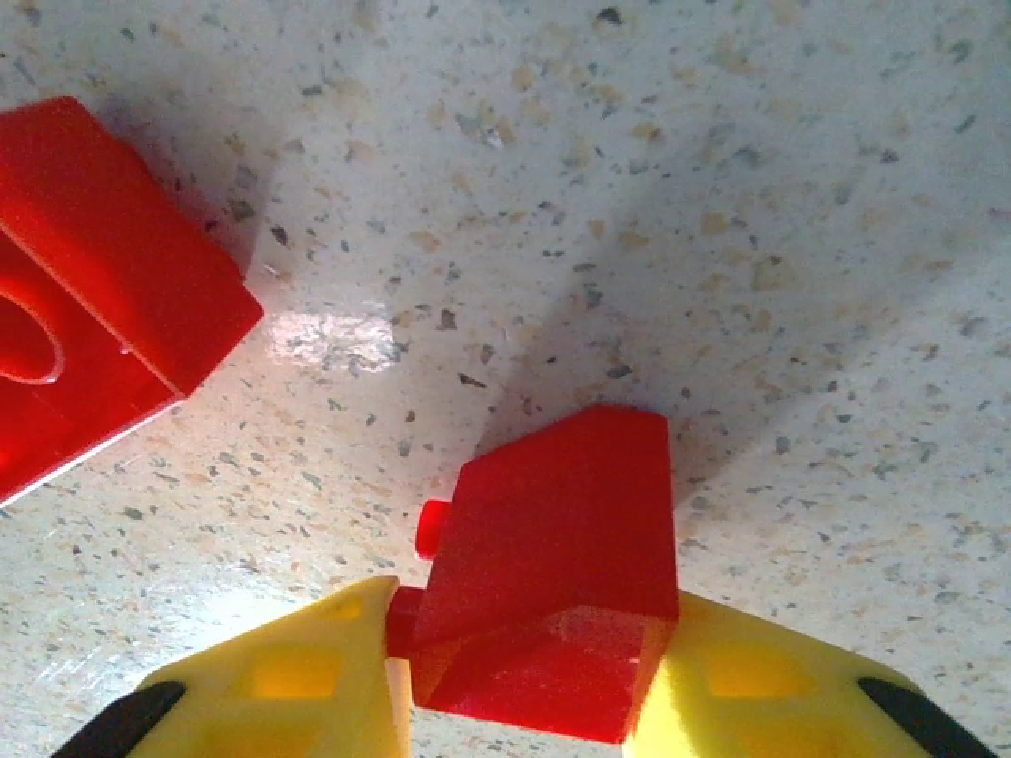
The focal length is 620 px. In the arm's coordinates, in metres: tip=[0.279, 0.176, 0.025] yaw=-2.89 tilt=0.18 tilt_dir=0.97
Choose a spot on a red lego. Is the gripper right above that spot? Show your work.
Red lego: pixel (545, 577)
Where the gripper would land: (517, 614)
Gap right in the image ≈ 0.005 m
Gap up in the image ≈ 0.022 m
Image right, in the arm's axes = (cos(yaw), sin(yaw)) = (cos(-2.89), sin(-2.89)) = (-0.969, -0.249)
Image up, in the arm's axes = (-sin(yaw), cos(yaw)) = (0.249, -0.969)
Move = gap right × image right + gap up × image up = 0.005 × (-0.969, -0.249) + 0.022 × (0.249, -0.969) = (0.001, -0.023) m
Target = tip + move = (0.279, 0.176) + (0.001, -0.023) = (0.280, 0.153) m
Distance to move = √(0.001² + (-0.023)²) = 0.023 m
Lined up (within 0.02 m)? 0.023 ≥ 0.02, so no
